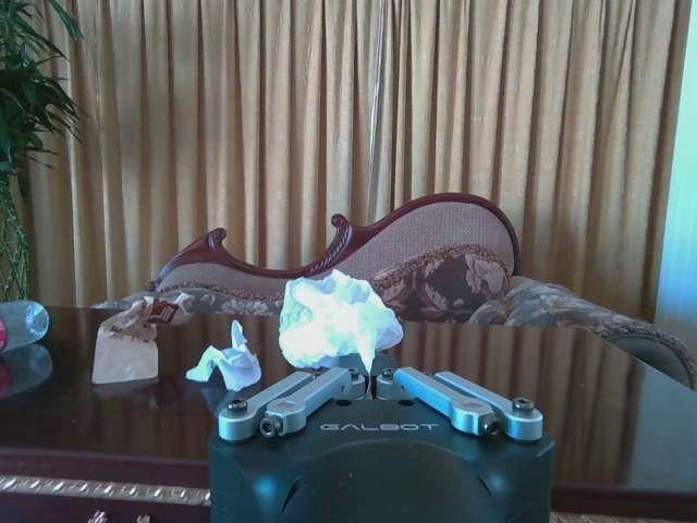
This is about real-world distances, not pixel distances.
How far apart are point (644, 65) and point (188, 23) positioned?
2.53 metres

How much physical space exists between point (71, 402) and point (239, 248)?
2.13 m

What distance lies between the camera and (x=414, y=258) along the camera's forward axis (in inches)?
67.16

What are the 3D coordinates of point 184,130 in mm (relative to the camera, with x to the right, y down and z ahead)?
(-924, -779, 2462)

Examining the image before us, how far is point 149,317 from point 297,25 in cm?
226.6

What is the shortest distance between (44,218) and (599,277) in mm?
3308

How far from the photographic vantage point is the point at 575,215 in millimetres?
2413

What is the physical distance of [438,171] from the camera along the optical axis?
2453mm

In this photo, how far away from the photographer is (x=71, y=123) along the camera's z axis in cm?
245.0

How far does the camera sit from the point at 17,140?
181.6 centimetres

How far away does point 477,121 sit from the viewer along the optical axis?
2.40m

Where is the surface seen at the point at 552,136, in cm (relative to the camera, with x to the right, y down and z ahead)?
(116.8, -71.5, 237.2)

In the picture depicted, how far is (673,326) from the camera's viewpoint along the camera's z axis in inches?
75.42

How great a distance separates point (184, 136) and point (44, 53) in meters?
0.82

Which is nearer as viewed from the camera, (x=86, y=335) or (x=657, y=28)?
(x=86, y=335)

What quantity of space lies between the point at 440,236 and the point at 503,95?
109.2 centimetres

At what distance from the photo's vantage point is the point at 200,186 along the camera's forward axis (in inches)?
99.08

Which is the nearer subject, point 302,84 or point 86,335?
point 86,335

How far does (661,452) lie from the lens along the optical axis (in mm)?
376

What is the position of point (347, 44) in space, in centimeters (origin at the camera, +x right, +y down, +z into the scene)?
(2.2, -121.6, 233.9)
